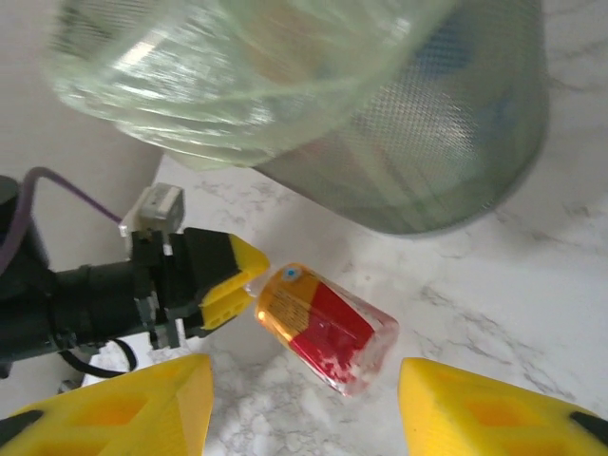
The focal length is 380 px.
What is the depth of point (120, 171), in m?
0.728
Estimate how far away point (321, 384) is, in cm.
35.5
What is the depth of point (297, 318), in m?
0.256
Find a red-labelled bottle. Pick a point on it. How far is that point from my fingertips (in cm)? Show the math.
Where the fingertips would meet: pixel (306, 375), depth ~ 9.3 cm
Red-labelled bottle: pixel (328, 328), depth ~ 24.3 cm
Ahead = object depth - fingertip depth = 24.3 - 9.3 = 15.0 cm
Right of the fingertips ~ 1.5 cm
Down from the fingertips ~ 2.7 cm
Total distance = sqrt(ahead**2 + right**2 + down**2) = sqrt(15.0**2 + 1.5**2 + 2.7**2) = 15.3 cm
